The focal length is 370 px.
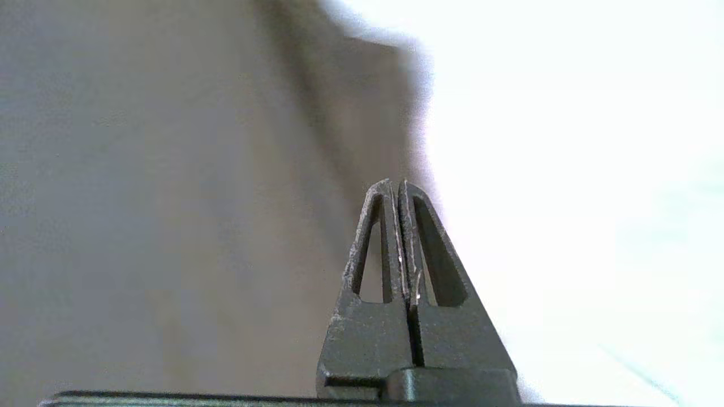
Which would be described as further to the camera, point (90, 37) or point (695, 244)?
point (90, 37)

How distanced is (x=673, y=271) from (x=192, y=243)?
0.252 metres

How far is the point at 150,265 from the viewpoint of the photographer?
9.40 inches

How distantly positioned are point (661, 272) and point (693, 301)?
17 millimetres

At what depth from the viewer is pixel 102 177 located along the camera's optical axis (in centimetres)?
24.6

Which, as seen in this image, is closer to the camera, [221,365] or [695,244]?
[695,244]

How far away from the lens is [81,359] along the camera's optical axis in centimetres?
28.0

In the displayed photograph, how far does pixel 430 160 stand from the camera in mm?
182

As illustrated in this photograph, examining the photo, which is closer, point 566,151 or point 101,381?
point 566,151

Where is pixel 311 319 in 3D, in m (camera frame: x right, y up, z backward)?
(-0.030, -0.066, -0.208)

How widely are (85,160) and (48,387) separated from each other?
203mm

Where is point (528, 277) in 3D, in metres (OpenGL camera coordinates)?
(0.080, -0.035, -0.177)

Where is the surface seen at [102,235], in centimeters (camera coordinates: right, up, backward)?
(-18.1, -2.1, -25.0)

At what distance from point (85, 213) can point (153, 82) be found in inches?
4.25

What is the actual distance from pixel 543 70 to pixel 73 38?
0.292 meters

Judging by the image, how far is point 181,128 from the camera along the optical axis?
22.2 centimetres

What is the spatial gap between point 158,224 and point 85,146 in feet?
0.267

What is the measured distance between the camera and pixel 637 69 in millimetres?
153

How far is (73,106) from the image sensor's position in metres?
0.249

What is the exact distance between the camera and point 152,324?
0.247m

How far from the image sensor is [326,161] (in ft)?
0.644
